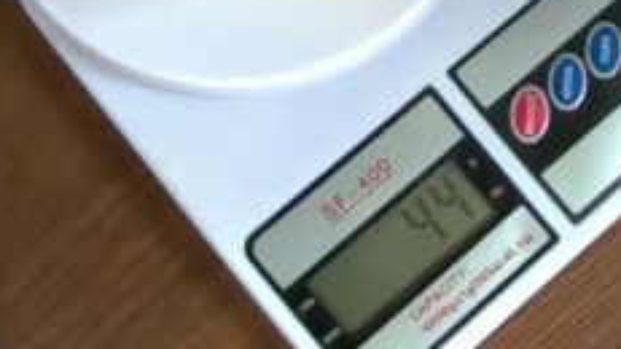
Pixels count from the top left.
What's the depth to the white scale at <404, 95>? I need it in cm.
24.3 cm
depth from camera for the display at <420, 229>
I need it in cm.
23.9 cm
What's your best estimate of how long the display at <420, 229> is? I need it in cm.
5.1 cm
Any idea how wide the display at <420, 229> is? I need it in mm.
19 mm
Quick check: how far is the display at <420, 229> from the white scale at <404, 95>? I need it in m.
0.037 m
